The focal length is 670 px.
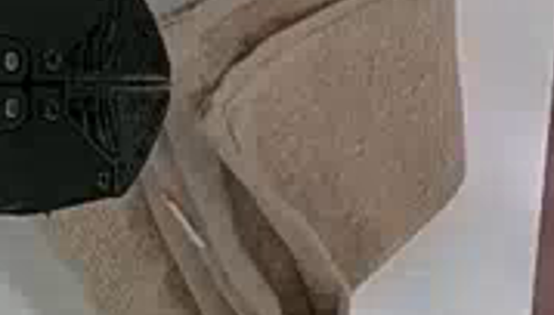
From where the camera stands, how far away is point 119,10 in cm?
17.2

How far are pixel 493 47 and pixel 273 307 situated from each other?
253mm

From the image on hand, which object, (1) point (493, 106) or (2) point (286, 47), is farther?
(1) point (493, 106)

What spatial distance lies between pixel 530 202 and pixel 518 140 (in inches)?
4.04

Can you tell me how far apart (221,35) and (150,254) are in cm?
9.4

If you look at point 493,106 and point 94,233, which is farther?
point 493,106

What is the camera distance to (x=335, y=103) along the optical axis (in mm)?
298

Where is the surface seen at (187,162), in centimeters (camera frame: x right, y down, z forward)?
(-3.3, 0.1, 26.9)

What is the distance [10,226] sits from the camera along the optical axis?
0.874ft

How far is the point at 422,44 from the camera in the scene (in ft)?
1.038

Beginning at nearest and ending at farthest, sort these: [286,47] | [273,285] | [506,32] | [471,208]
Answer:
[286,47]
[273,285]
[506,32]
[471,208]

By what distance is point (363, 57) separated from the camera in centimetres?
29.7

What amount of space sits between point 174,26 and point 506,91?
325 mm

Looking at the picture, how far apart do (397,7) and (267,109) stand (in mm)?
78

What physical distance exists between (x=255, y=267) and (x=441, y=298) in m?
0.304

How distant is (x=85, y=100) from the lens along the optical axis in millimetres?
161

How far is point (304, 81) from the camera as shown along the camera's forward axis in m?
0.282

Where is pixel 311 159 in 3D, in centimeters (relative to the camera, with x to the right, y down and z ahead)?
(1.6, 0.0, 30.3)

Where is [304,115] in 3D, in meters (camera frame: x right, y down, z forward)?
(0.013, -0.018, 0.290)

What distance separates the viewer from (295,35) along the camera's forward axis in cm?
26.9

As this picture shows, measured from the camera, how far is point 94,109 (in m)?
0.164

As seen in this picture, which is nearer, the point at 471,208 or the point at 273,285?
the point at 273,285

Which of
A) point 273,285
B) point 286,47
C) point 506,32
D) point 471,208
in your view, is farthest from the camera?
point 471,208
